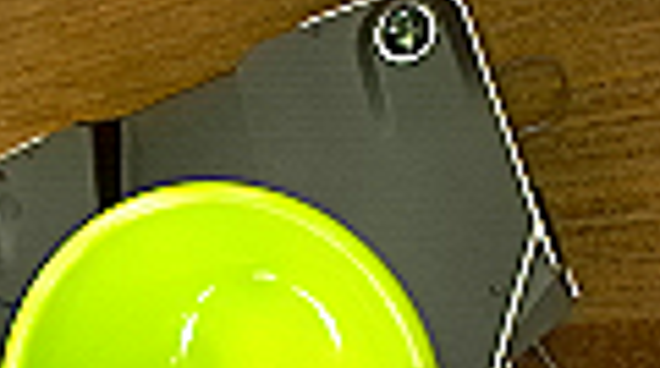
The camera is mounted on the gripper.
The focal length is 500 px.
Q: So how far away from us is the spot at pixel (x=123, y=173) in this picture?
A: 23.3 inches
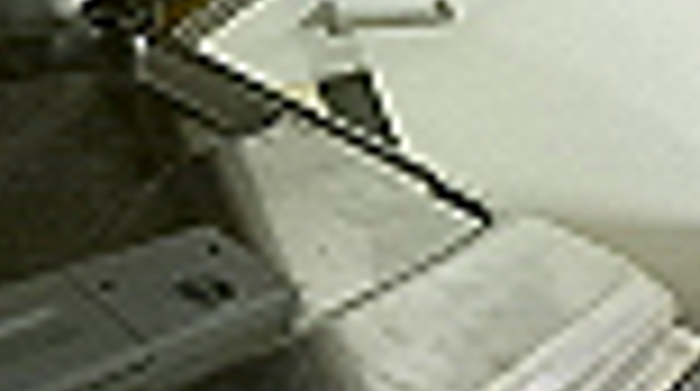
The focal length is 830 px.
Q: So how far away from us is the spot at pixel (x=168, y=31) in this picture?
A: 33.6 inches
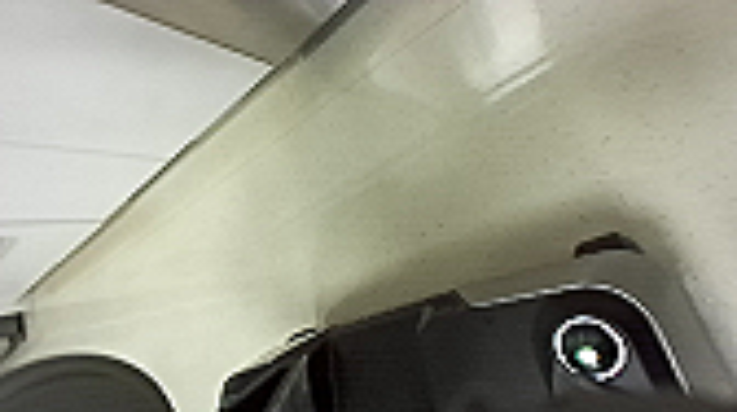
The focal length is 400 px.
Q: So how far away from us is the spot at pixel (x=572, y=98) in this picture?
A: 24.1 inches
